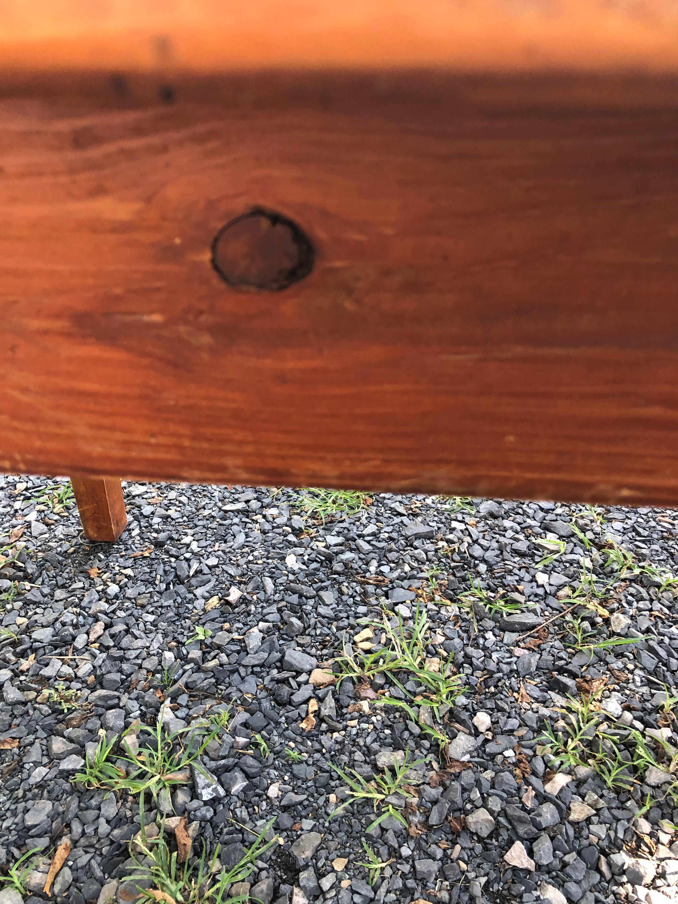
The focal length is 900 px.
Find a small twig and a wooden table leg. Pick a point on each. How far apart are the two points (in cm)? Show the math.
Small twig: at (548, 621), depth: about 117.5 cm
Wooden table leg: at (100, 507), depth: about 126.8 cm
Offset across the image: about 62.8 cm
Depth offset = 126.8 - 117.5 = 9.3 cm
Distance = sqrt(offset across the image^2 + depth offset^2) = sqrt(62.8^2 + 9.3^2) = 63.5 cm
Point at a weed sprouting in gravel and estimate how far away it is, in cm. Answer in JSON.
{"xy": [148, 761], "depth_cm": 99.9}
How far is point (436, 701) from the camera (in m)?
1.062
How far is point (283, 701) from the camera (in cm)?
106.8
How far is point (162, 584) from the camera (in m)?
1.234
